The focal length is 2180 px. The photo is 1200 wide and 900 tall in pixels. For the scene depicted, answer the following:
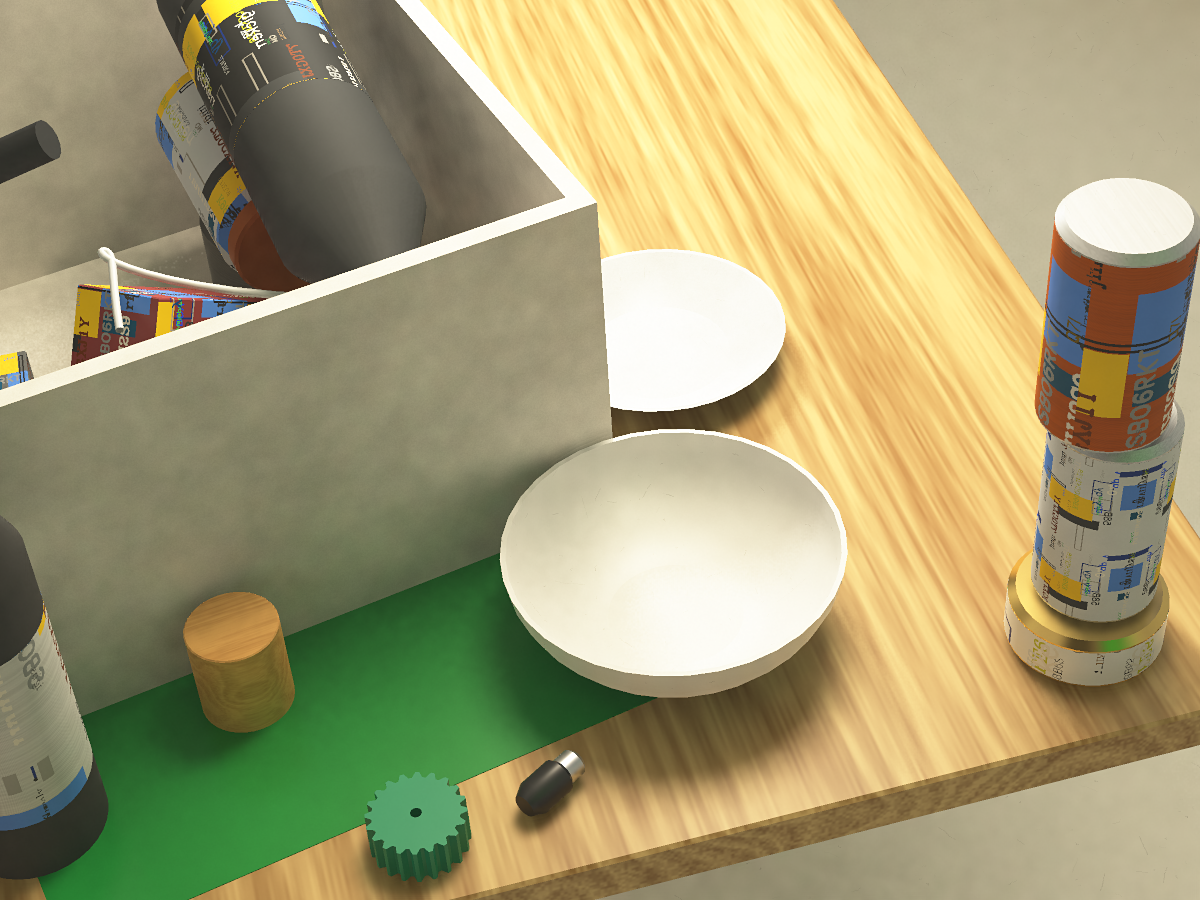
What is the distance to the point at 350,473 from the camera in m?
1.160

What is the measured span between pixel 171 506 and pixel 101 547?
0.134 feet

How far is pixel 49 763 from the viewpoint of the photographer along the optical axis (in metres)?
1.057

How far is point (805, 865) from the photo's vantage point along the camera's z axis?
2.182 meters

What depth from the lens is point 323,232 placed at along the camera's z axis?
118.1 centimetres

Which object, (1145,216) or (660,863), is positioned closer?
(1145,216)

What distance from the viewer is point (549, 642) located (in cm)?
112.3

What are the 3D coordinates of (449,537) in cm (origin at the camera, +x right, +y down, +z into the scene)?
(-8.5, 4.9, 122.5)

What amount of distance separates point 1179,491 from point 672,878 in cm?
158.0

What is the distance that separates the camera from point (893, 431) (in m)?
1.310

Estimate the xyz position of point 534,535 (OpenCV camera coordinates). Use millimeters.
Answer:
(-36, 47, 1209)

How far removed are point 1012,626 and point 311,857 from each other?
388 mm

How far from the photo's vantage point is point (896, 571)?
4.018 ft

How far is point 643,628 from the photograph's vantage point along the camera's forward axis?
1.197m

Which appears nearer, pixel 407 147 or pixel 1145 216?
pixel 1145 216

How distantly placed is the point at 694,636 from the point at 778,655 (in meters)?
0.086

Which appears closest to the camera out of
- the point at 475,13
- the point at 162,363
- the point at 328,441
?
the point at 162,363
